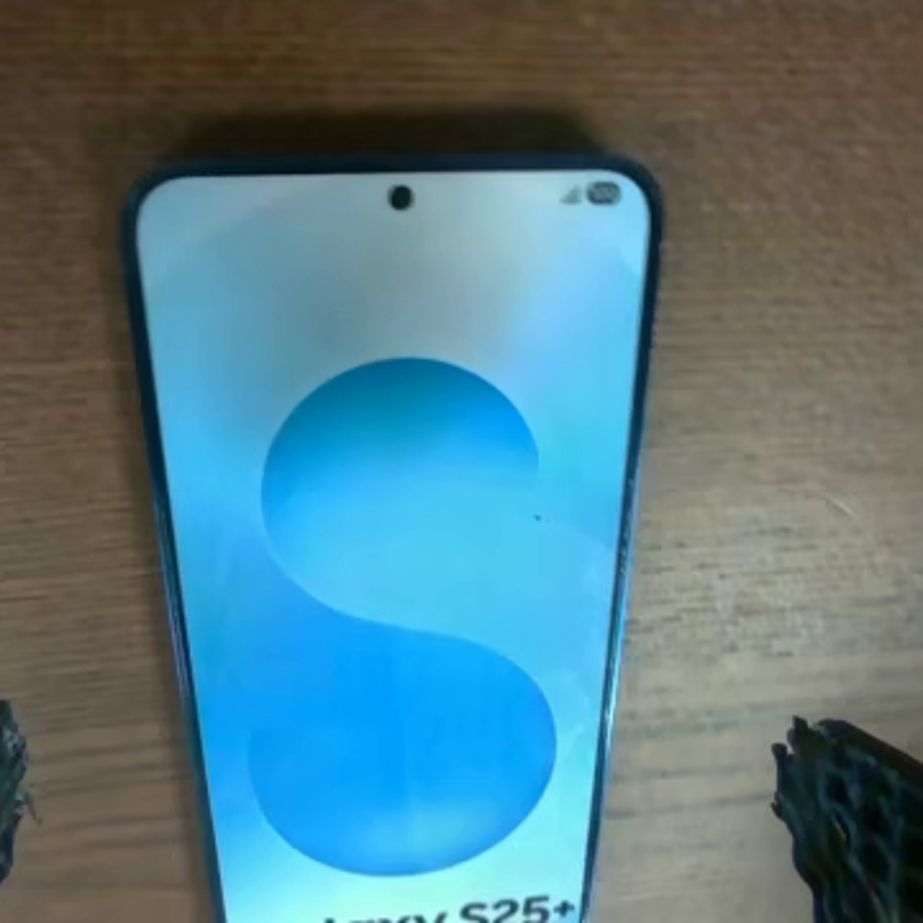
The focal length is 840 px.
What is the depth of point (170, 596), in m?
0.135
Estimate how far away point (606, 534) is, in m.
0.139
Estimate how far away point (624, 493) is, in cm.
13.7
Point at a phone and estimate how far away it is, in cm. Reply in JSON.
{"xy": [390, 308], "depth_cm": 12.0}
